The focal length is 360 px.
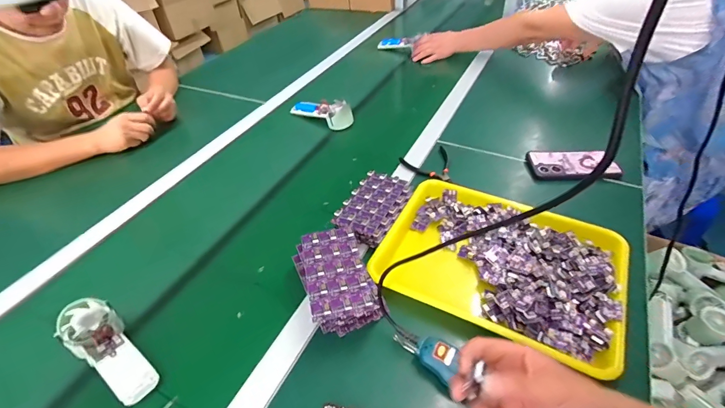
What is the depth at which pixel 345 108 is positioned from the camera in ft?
2.803

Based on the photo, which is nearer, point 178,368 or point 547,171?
point 178,368

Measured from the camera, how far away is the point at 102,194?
906 mm

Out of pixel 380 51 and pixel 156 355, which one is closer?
pixel 156 355

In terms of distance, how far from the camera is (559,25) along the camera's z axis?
0.943 meters

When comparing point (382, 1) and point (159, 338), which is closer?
point (159, 338)

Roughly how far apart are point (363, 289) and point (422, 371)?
12.5 cm

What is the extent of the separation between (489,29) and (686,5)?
0.535m

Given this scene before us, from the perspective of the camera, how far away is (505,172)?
0.737m

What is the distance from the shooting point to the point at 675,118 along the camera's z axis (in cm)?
88.2

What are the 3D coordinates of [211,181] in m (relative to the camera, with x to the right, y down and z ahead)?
(-0.400, -0.059, 0.965)

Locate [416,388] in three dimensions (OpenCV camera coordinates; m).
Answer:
(0.067, 0.228, 0.451)

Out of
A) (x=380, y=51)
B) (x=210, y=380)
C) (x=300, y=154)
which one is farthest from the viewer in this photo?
(x=380, y=51)

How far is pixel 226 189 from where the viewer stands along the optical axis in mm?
984

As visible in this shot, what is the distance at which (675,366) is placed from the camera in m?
0.707

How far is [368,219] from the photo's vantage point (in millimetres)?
593

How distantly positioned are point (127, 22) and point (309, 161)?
2.031 feet

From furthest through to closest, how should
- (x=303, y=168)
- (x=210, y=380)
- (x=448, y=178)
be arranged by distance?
(x=303, y=168), (x=448, y=178), (x=210, y=380)

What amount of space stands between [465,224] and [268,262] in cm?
33.2

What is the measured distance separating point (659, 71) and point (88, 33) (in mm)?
1376

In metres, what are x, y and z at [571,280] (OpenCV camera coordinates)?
(0.289, 0.106, 0.503)

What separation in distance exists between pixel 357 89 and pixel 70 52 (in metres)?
0.798

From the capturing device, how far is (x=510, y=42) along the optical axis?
3.714 feet
